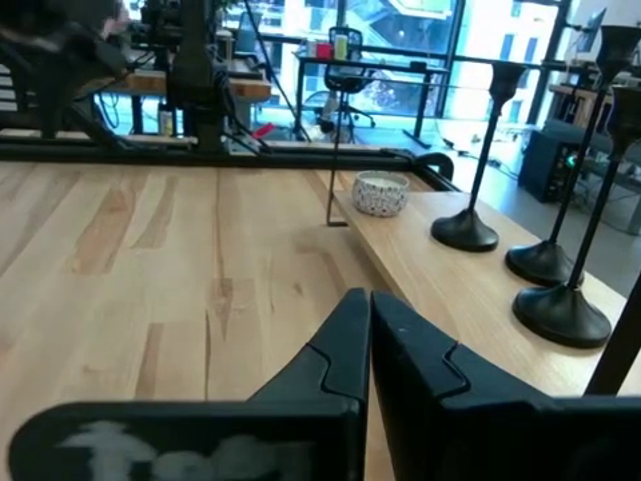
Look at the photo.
estimated depth of the spot at (39, 86) - 39.3 cm.
which farther the spot at (246, 173) vs the spot at (385, 106) - The spot at (385, 106).
measured depth of the spot at (365, 310) - 9.1 cm.
depth of the spot at (140, 194) - 59.4 cm.
z offset the spot at (626, 310) from the spot at (586, 458) - 11.2 cm.
straight-line distance the spot at (39, 86) to the spot at (626, 310) - 46.3 cm.
